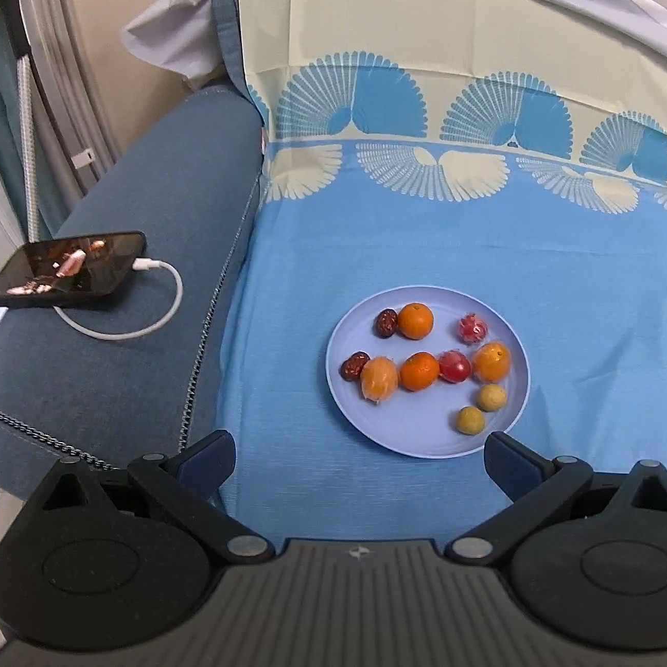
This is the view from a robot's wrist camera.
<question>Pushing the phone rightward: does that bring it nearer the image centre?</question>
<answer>yes</answer>
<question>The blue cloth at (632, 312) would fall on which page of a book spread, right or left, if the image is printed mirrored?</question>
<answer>left</answer>
